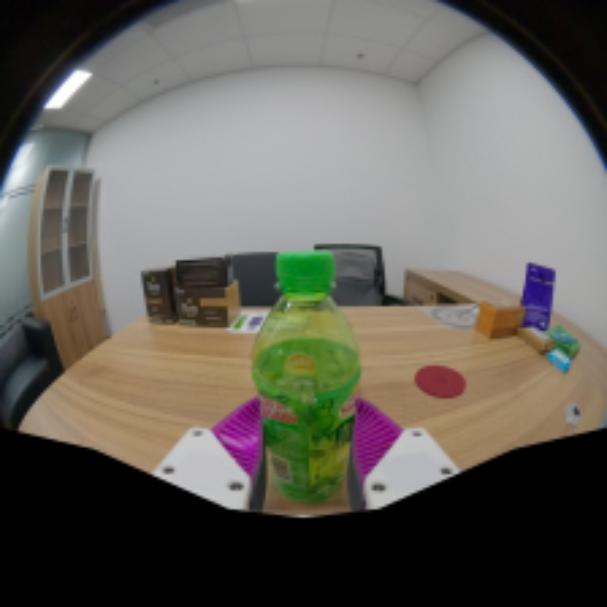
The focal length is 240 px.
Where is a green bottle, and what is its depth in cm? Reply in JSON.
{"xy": [307, 361], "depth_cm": 9.3}
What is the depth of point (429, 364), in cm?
35.8
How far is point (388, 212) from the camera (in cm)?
162.4
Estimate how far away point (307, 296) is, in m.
0.102
